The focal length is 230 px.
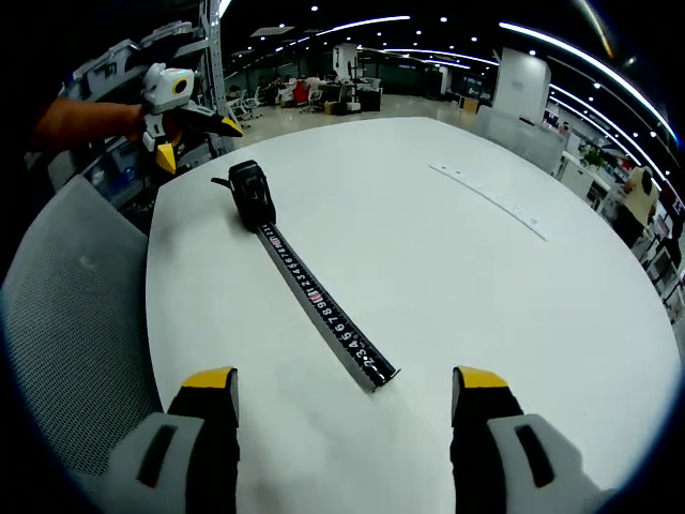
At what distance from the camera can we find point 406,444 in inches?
5.19

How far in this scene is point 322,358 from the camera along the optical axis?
0.608 feet

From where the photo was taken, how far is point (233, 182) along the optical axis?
0.851 feet

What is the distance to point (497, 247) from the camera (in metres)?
0.281

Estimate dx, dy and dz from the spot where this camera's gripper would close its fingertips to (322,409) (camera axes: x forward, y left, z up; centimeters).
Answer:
(2.9, 2.2, -5.5)

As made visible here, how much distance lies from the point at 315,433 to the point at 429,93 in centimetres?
702.0

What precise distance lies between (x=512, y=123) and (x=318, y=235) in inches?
44.23

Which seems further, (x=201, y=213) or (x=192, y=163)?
(x=192, y=163)

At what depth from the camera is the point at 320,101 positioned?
4040 mm

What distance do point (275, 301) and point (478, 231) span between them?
30.2 cm

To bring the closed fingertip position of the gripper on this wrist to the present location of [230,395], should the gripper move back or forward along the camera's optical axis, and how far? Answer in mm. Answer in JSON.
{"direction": "back", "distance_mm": 56}

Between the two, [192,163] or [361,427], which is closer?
[361,427]

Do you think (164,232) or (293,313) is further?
(164,232)

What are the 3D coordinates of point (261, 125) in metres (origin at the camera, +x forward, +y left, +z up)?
(3.655, 1.666, 2.760)

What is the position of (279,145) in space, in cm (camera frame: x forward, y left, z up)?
(56.2, 18.8, 34.2)

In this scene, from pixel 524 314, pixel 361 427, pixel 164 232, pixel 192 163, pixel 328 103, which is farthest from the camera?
pixel 328 103

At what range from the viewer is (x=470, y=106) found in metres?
4.077

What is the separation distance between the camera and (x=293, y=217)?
0.318 meters

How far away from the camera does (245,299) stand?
8.85 inches

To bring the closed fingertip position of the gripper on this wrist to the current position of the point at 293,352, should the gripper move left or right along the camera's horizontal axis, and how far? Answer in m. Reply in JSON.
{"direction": "left", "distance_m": 0.050}

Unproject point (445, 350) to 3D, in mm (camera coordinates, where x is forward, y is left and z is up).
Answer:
(186, -94, -80)

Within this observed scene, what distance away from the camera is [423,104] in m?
4.324

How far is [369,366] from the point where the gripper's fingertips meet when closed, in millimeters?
46

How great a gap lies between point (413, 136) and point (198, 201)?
0.653 meters

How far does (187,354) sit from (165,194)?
1.543ft

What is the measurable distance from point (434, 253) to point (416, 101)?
20.252 feet

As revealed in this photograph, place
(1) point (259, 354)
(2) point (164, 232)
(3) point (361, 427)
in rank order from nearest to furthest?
(3) point (361, 427)
(1) point (259, 354)
(2) point (164, 232)
